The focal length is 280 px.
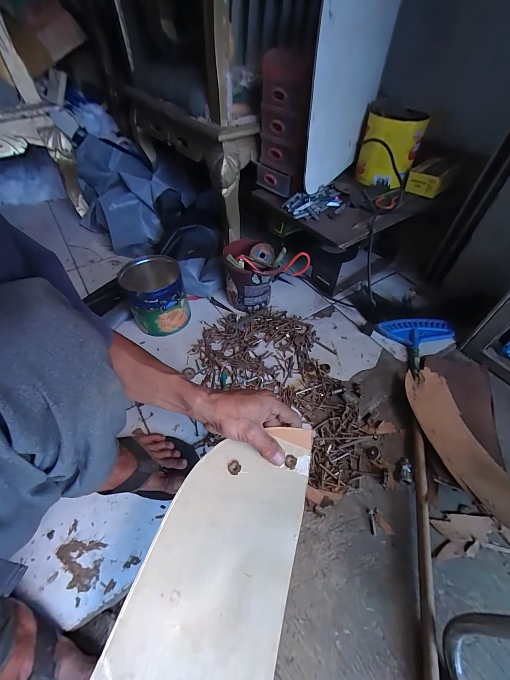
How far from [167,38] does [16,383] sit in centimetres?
89.3

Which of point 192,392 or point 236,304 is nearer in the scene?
point 192,392

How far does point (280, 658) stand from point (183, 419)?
1.297ft

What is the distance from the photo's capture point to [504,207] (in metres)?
0.711

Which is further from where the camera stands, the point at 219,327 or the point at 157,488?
the point at 219,327

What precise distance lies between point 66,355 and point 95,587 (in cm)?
45.2

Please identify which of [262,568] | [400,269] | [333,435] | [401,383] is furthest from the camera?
[400,269]

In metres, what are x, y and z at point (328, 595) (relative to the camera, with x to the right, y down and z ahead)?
(0.116, 0.401, 0.442)

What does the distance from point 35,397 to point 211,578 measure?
0.264 metres

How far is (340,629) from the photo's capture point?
0.418 m

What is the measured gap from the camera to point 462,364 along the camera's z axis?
0.700m

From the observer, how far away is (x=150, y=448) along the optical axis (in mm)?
536

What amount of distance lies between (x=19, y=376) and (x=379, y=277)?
0.966m

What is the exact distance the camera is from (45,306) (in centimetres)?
20.6

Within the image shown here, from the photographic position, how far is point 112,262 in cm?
94.0

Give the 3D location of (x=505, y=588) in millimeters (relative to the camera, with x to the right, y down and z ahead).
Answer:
(399, 396, 449)

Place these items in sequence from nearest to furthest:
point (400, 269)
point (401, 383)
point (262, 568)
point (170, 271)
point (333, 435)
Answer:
point (262, 568) → point (333, 435) → point (401, 383) → point (170, 271) → point (400, 269)

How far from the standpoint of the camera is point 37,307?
0.658ft

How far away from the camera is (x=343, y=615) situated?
0.428 meters

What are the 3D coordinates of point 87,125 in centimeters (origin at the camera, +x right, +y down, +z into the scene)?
(-68.9, -88.4, 116.2)

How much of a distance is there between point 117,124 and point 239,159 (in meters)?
0.853

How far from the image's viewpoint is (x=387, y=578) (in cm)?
45.5

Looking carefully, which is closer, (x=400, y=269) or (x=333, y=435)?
(x=333, y=435)
